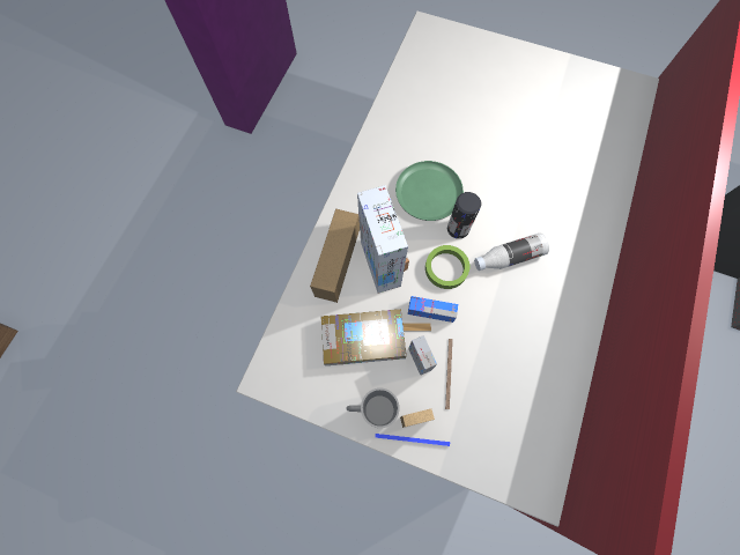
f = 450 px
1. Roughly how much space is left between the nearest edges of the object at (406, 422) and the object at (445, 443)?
0.017 metres
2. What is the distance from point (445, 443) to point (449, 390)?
0.106 metres
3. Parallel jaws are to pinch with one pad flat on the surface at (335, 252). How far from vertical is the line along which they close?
0 degrees
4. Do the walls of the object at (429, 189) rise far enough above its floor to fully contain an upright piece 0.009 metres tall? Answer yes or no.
yes
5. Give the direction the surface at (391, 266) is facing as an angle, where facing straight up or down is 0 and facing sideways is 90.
90 degrees
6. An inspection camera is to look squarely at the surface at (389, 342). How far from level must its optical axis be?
90 degrees
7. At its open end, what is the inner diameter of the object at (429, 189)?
0.159 metres
